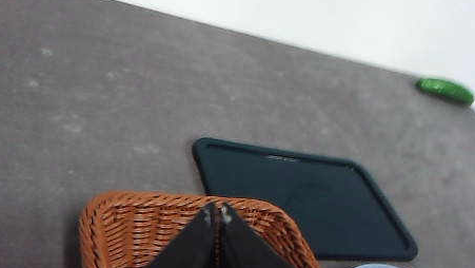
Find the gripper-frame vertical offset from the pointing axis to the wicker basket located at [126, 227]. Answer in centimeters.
13.9 centimeters down
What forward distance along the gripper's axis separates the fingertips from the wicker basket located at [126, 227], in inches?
8.3 inches
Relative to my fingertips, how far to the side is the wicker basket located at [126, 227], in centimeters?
7.2 centimeters left
